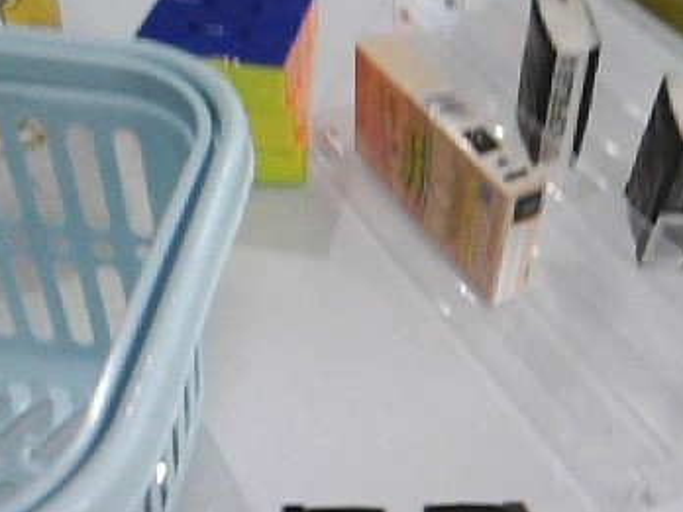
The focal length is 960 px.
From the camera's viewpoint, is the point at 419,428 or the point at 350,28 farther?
the point at 350,28

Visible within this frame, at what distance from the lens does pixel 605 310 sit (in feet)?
1.722

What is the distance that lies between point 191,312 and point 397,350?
0.238 meters

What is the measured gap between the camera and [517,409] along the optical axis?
18.78 inches

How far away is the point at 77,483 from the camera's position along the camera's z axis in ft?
0.764

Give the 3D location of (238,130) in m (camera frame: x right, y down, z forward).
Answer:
(-0.035, -0.043, 0.335)

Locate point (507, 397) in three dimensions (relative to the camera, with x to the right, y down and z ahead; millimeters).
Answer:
(84, 72, 483)

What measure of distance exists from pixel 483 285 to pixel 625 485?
5.07 inches

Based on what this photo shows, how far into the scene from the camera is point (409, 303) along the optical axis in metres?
0.529

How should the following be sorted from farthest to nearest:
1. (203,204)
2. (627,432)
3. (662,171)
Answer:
(627,432), (662,171), (203,204)

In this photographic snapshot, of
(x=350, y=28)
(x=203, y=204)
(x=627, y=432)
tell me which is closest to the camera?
(x=203, y=204)

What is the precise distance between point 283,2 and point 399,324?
0.203 m

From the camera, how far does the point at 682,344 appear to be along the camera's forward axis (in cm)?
50.9

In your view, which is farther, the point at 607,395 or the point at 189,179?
the point at 607,395

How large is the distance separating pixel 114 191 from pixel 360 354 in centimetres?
16.4

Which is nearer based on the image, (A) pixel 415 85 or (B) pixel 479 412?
(B) pixel 479 412

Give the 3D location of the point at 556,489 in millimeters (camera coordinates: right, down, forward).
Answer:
(101, 110, 445)

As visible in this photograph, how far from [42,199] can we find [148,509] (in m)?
0.138

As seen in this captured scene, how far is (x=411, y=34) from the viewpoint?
0.568m

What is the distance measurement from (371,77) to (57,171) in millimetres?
213

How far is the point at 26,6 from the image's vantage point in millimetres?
554

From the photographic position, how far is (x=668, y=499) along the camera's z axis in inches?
17.15

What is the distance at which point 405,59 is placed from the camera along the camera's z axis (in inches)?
21.39
